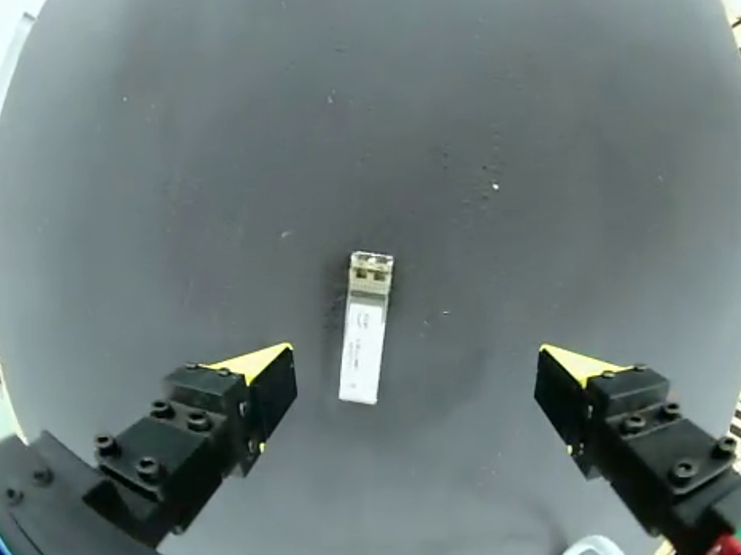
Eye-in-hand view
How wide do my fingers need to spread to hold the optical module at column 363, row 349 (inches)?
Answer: Approx. 0.6 inches.
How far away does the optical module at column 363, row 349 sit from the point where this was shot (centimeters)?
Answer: Approx. 11.4 centimeters.
